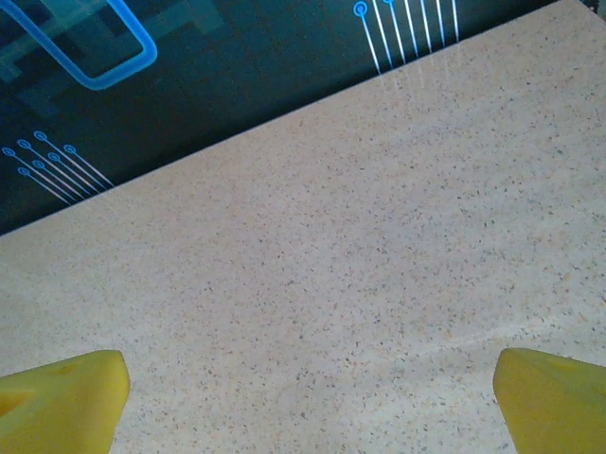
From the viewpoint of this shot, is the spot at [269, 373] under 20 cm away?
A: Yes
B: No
B
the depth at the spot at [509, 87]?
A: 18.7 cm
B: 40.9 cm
B
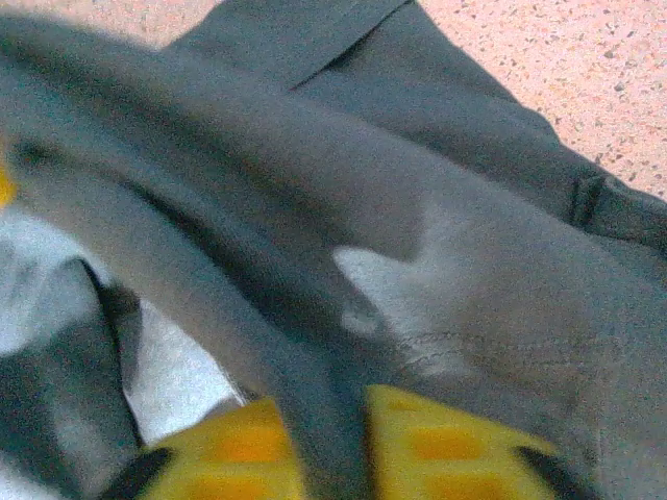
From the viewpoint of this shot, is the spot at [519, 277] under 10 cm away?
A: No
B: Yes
A
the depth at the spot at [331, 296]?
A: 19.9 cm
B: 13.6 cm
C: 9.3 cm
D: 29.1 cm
B
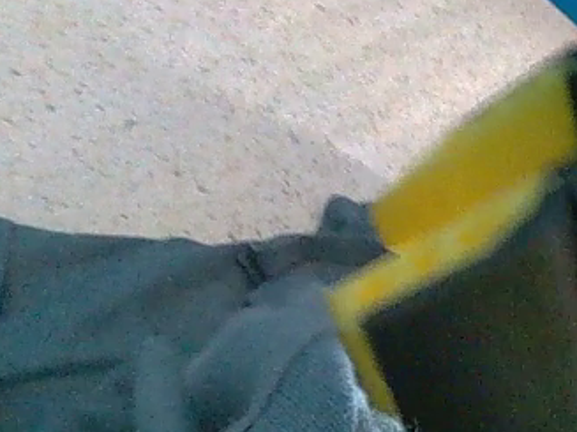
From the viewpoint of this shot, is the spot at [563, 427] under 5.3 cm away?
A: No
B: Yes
A
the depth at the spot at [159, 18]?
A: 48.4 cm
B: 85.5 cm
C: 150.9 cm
A
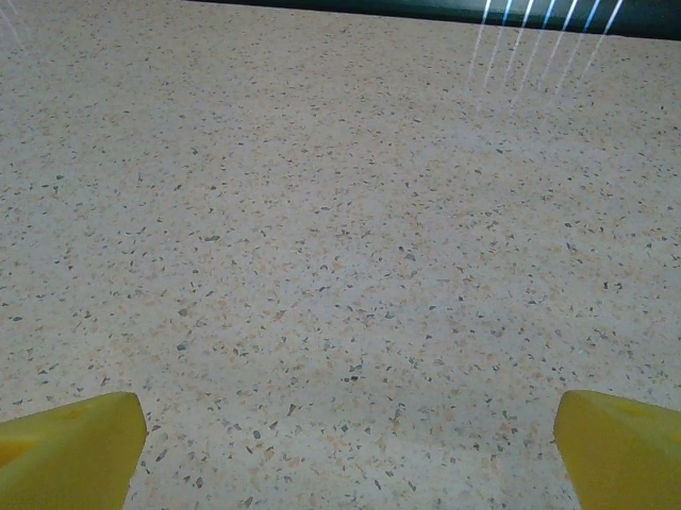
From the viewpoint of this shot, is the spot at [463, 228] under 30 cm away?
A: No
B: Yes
B
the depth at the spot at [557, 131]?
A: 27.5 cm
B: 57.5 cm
A
